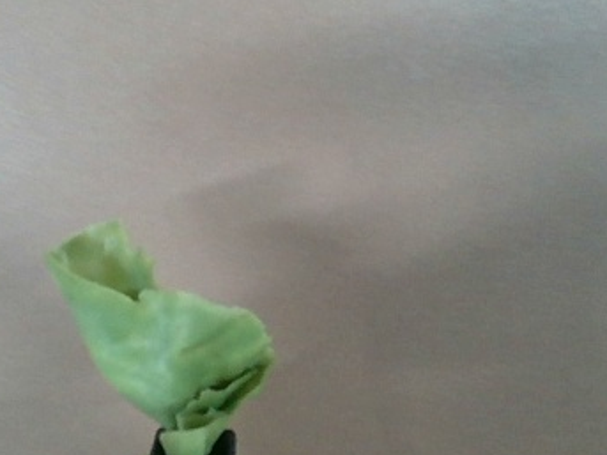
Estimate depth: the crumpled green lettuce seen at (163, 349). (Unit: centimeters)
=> 13 cm
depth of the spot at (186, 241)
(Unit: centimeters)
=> 22 cm
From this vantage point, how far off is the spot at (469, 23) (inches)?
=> 9 in
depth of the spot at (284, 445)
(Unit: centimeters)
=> 24 cm
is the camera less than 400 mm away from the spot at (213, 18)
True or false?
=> true
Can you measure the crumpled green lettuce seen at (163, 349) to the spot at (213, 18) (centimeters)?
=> 12 cm
